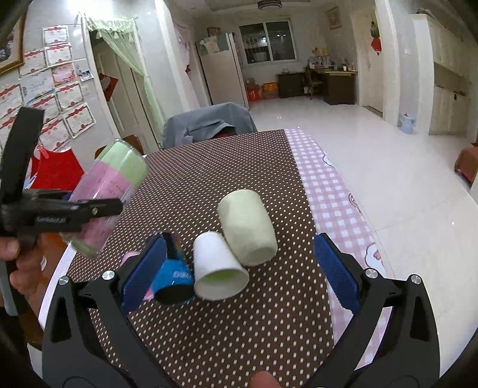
Which piece, left or right, would the blue cup located at x=173, y=278 land in if the picture were sliced top to bottom at a point between the pale green cup located at x=248, y=227 and the blue cup located at x=173, y=278? left
Seen from in front of a backlit sign showing this photo, does the pale green cup located at x=248, y=227 appear to the right or left of the blue cup located at x=173, y=278? right
